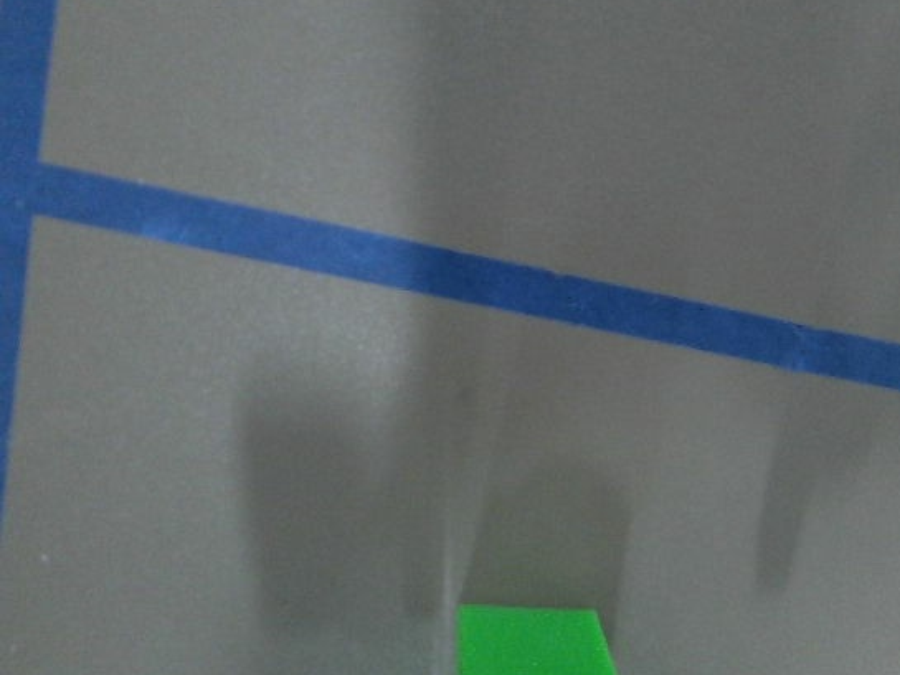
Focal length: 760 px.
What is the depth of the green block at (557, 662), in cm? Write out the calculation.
Physical size ≈ 3.0 cm
Edge pixels: (459, 662), (611, 662)
Size in the image = 611 − 459 = 152 px
Depth = focal length × physical size ÷ size in the image = 760 × 3.0 ÷ 152 = 15.0 cm
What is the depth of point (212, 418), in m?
0.160
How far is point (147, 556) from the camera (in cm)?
16.4
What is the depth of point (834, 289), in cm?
16.8
